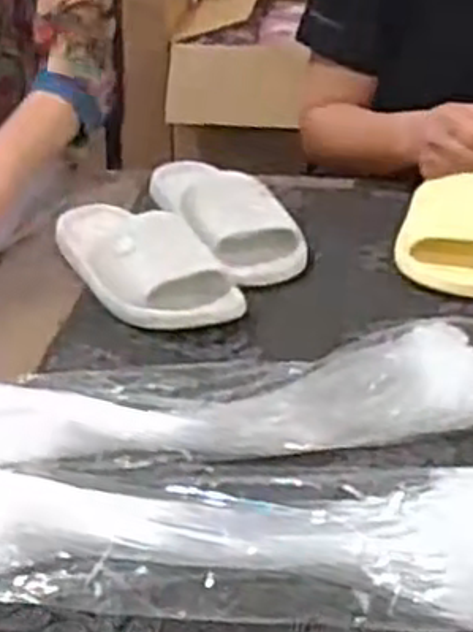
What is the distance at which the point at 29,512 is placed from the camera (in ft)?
2.217

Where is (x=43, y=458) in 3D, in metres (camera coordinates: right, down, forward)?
(-0.139, 0.103, 0.734)

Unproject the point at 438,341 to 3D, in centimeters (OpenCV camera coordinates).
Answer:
(15.8, 2.1, 82.3)

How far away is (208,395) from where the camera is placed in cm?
80.6

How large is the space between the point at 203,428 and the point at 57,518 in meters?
0.142

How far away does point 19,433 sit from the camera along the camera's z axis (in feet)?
2.445

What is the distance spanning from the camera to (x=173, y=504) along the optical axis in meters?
0.697

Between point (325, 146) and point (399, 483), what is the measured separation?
696 mm

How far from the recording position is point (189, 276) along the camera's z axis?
912mm

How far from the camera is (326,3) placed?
1.269 meters

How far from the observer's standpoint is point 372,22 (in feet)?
4.119

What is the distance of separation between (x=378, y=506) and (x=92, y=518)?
0.188 meters

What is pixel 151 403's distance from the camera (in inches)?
31.40

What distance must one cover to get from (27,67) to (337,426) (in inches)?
31.42

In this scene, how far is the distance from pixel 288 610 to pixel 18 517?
0.614 ft

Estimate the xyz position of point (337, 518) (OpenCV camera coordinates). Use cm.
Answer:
(6.5, 13.1, 66.9)

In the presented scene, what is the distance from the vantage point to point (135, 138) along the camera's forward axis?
7.943 feet
